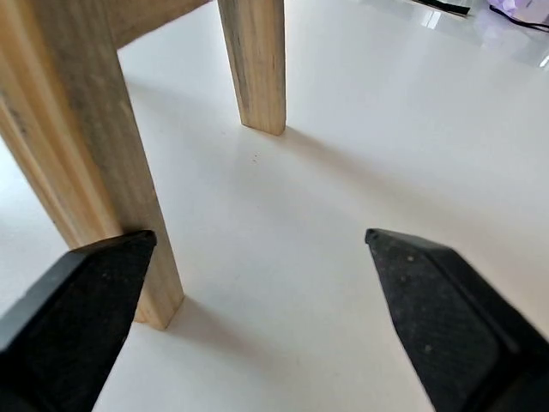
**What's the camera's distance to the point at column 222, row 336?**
Looks like 11.7 cm.

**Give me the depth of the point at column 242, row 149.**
It's roughly 20.2 cm from the lens.

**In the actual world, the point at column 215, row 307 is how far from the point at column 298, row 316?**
About 4.0 cm.

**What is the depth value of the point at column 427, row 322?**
Close to 6.5 cm.

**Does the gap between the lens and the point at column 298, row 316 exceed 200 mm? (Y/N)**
N

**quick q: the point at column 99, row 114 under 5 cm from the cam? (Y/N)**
N

